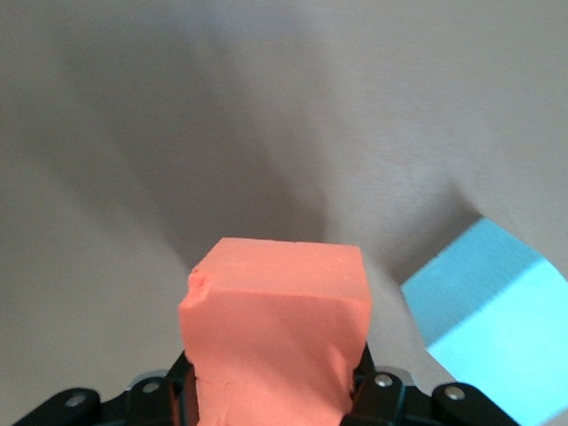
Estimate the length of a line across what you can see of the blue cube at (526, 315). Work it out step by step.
True span ~ 5.7 cm
Edge pixels: (456, 378), (565, 281)
Span in the image = sqrt((565 - 456)**2 + (378 - 281)**2) = 146 px
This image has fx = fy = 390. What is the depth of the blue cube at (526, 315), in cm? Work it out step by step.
Distance from the camera = focal length * true span / span in the image = 390 * 5.7 / 146 = 15.2 cm
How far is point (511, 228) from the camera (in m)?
0.202
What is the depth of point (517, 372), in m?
0.156
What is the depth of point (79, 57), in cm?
19.2
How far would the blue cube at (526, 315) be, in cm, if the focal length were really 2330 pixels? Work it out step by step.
Distance from the camera = focal length * true span / span in the image = 2330 * 5.7 / 146 = 91.0 cm
